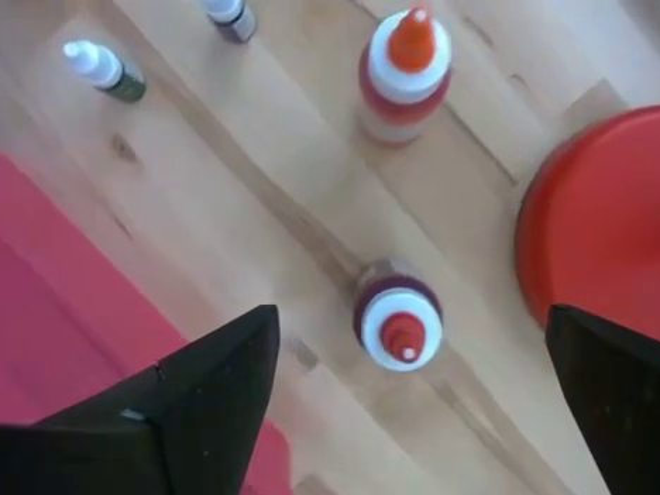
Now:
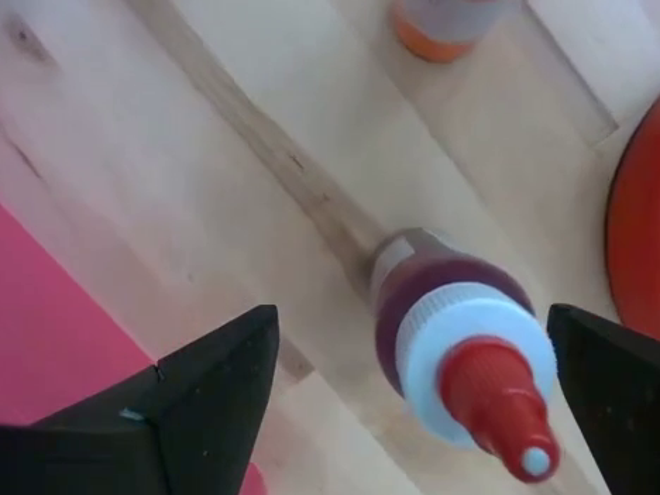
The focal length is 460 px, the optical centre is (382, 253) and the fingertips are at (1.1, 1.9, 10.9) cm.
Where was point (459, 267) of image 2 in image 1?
[399, 282]
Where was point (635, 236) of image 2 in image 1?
[531, 255]
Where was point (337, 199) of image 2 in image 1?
[331, 243]
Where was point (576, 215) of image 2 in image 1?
[494, 243]
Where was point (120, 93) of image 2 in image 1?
[184, 180]
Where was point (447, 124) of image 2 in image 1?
[403, 188]
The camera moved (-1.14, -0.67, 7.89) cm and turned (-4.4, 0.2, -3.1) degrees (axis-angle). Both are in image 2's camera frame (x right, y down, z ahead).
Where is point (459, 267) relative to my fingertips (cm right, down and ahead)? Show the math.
Same point in image 1: (399, 282)
Lens distortion: small
With the camera's turn undone = (399, 282) rotated by (4.4, -0.2, 3.1) degrees = (397, 247)
Shift in x = 397 − 459 = -62 px
Pixels from centre = 397 − 382 = 15 px
Depth = (focal length × move right − pixels from centre × move ahead) / shift = (460 × (-1.14) − 15 × 7.89) / (-62) = (-524.4 − 118.35) / (-62) = -642.75 / (-62) = 10.4 cm
Right of the camera = (x − centre x) × depth / focal length = (459 − 382) × 10.4 / 460 = 1.7 cm
Down from the camera = (y − centre y) × depth / focal length = (267 − 253) × 10.4 / 460 = 0.3 cm
Offset = (right, down, depth) − fingertips = (1.7, 0.3, 10.4) − (1.1, 1.9, 10.9) = (0.6, -1.6, -0.5) cm
Between the fingers? maybe
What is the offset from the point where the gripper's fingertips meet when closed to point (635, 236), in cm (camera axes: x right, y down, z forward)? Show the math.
Same point in image 1: (531, 255)
Lens distortion: small
With the camera's turn undone = (531, 255) rotated by (4.4, -0.2, 3.1) degrees = (530, 228)
Shift in x = 530 − 635 = -105 px
Pixels from centre = 530 − 382 = 148 px
Depth = (focal length × move right − pixels from centre × move ahead) / shift = (460 × (-1.14) − 148 × 7.89) / (-105) = (-524.4 − 1167.72) / (-105) = -1692.12 / (-105) = 16.1 cm
Right of the camera = (x − centre x) × depth / focal length = (635 − 382) × 16.1 / 460 = 8.9 cm
Down from the camera = (y − centre y) × depth / focal length = (236 − 253) × 16.1 / 460 = -0.6 cm
Offset = (right, down, depth) − fingertips = (8.9, -0.6, 16.1) − (1.1, 1.9, 10.9) = (7.8, -2.5, 5.2) cm
Between the fingers? no
